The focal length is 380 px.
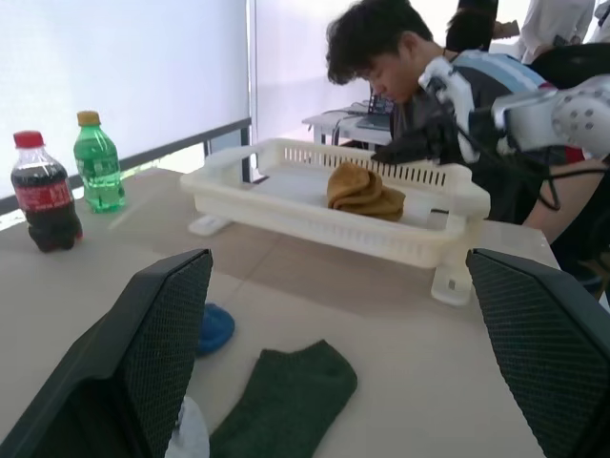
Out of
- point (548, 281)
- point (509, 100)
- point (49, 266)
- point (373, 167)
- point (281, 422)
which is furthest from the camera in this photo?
point (373, 167)

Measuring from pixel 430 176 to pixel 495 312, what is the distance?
56.9cm

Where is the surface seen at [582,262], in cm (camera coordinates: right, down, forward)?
(64.0, 7.4, 85.9)

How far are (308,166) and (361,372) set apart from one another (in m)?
0.45

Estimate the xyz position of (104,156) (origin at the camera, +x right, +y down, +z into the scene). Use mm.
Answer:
(-335, -123, 619)

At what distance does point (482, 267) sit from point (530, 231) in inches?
23.02

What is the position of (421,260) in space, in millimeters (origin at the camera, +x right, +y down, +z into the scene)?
(127, 32, 413)

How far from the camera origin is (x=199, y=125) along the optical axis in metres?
1.22

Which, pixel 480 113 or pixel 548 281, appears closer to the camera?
pixel 548 281

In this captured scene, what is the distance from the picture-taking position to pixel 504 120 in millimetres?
380

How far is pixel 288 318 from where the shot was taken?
407 millimetres

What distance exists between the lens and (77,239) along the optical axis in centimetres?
55.4

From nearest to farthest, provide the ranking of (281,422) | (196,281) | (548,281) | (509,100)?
1. (548,281)
2. (196,281)
3. (281,422)
4. (509,100)

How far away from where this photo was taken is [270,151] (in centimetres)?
72.1

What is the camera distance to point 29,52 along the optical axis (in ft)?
2.28

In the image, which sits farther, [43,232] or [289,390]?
[43,232]

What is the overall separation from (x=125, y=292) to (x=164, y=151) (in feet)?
3.64

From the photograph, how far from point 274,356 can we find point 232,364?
0.133 ft

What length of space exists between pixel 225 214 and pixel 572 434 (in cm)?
48.4

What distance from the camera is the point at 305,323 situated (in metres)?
0.40

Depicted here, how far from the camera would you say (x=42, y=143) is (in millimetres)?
496

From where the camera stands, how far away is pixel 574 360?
0.206ft

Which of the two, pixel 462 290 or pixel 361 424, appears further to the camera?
pixel 462 290
